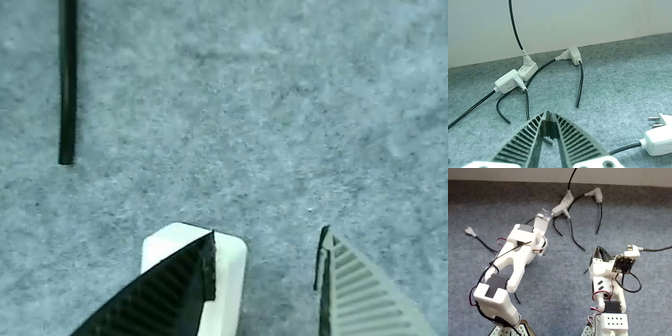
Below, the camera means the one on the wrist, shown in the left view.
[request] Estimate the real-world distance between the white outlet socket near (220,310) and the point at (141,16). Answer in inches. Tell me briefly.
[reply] distance from the white outlet socket near (220,310) to the point at (141,16) is roughly 3.7 inches
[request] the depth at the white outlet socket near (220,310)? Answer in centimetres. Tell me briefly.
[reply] The distance from the camera to the white outlet socket near (220,310) is 13.2 centimetres.
